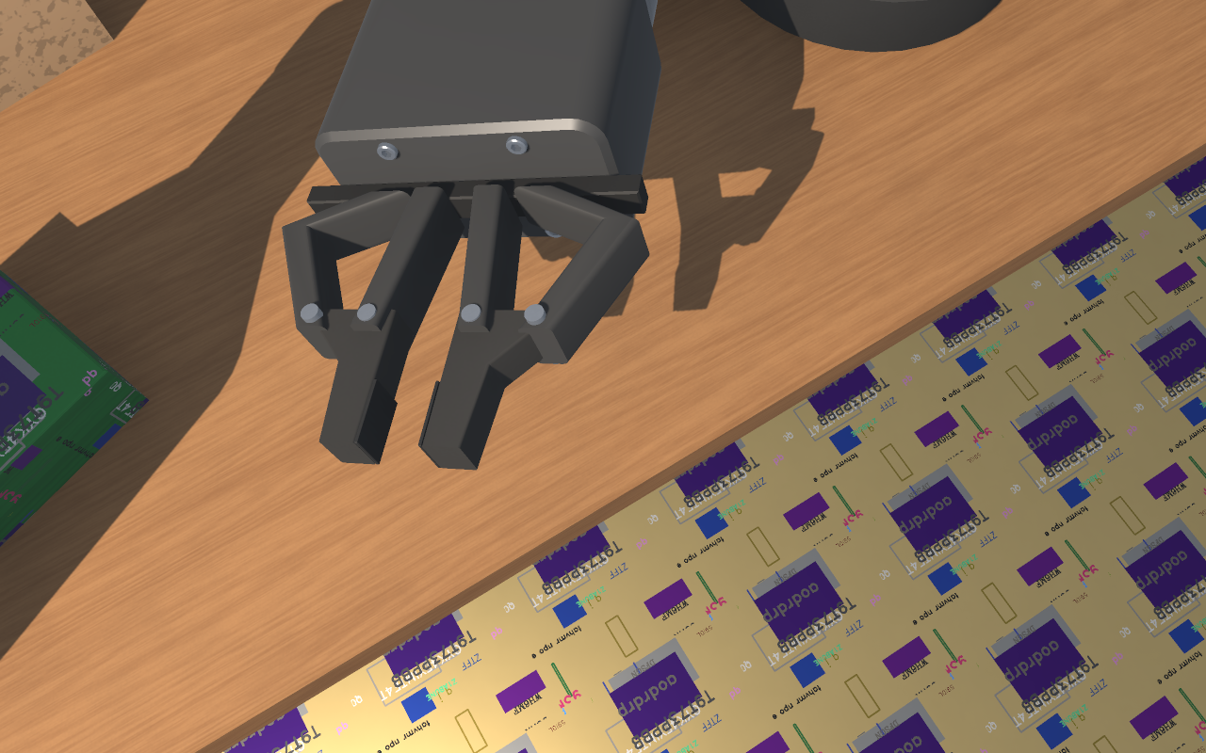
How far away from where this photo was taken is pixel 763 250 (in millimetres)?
341

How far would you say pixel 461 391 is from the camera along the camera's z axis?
21.0 cm

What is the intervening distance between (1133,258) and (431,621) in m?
1.371

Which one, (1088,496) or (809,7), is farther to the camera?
(1088,496)

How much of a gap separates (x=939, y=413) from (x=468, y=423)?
121.0 cm

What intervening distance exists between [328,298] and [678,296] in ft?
0.445

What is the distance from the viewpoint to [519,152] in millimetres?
229

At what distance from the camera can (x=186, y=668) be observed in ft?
0.963

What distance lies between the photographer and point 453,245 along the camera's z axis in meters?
0.248

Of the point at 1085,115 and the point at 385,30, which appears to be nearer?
the point at 385,30

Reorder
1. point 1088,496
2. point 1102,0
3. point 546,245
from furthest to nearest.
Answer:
1. point 1088,496
2. point 1102,0
3. point 546,245

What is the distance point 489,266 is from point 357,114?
2.19 inches

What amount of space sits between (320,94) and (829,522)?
1030mm

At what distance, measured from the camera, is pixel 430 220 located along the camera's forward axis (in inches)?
9.27

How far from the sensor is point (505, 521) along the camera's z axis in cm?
30.9

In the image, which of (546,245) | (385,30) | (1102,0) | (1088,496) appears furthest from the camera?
(1088,496)

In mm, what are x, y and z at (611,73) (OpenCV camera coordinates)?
(2, -72, 231)

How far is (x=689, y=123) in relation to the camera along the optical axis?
358 millimetres

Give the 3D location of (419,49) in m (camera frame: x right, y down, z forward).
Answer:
(-0.047, -0.083, 0.246)

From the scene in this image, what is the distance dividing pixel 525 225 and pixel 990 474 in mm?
1172

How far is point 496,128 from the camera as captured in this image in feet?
0.743

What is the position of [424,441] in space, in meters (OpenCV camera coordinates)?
(-0.038, 0.014, 0.205)

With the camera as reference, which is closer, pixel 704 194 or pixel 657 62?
pixel 657 62
